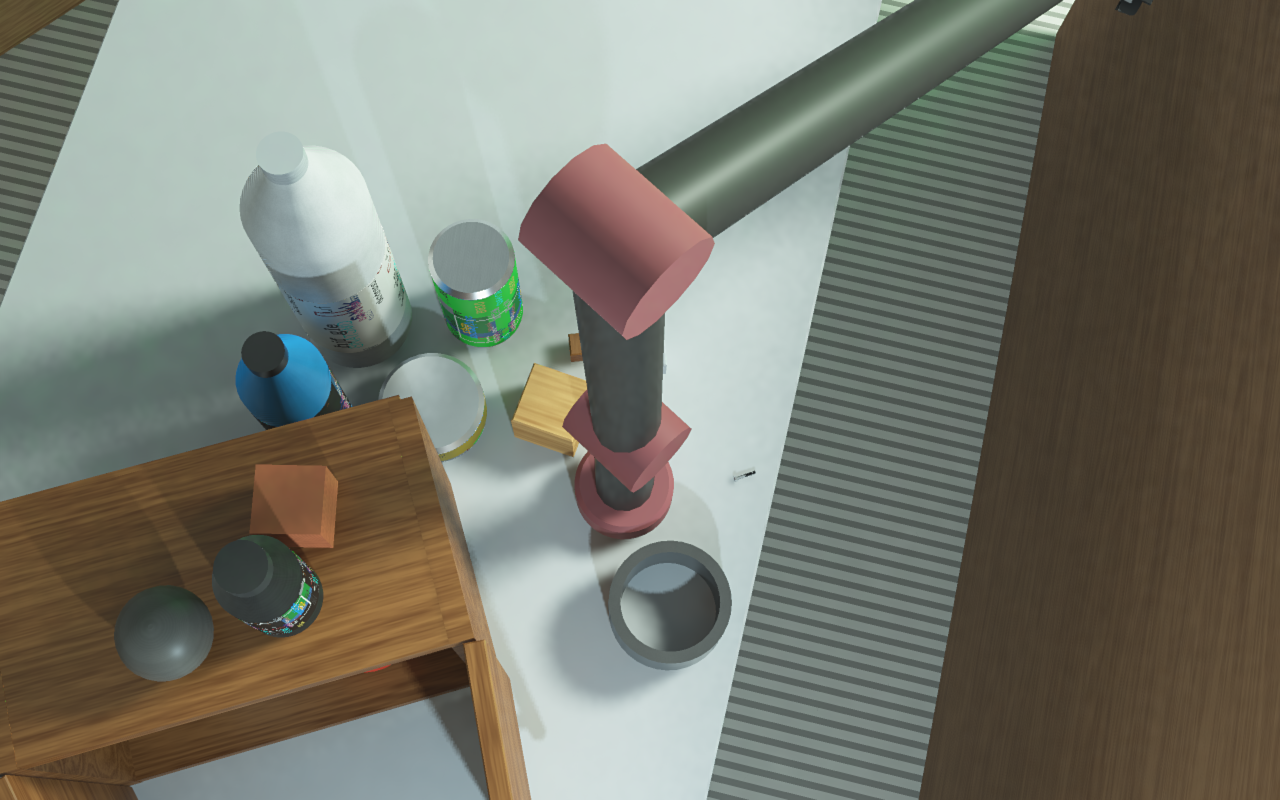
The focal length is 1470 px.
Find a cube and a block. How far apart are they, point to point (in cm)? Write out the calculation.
Cube: pixel (547, 409), depth ≈ 115.8 cm
Block: pixel (295, 504), depth ≈ 88.8 cm
Difference across the image ≈ 14.6 cm
Depth difference = 115.8 − 88.8 = 27.0 cm
Distance = √(difference across the image² + depth difference²) = √(14.6² + 27.0²) = 30.7 cm
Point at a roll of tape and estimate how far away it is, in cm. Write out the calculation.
Position in the image: (682, 558)
Opposite edges: (670, 541), (670, 669)
Span in the image = 669 − 541 = 128 px
Real span ≈ 9.7 cm
Depth = focal length × real span / span in the image = 1470 × 9.7 / 128 = 111.4 cm
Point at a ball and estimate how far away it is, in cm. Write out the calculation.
Position in the image: (163, 633)
Opposite edges: (119, 655), (208, 610)
Span in the image = √((208 − 119)² + (655 − 610)²) = 100 px
Real span ≈ 5.5 cm
Depth = focal length × real span / span in the image = 1470 × 5.5 / 100 = 80.8 cm
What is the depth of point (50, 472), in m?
1.19
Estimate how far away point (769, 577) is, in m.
1.85
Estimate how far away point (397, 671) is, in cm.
113.3
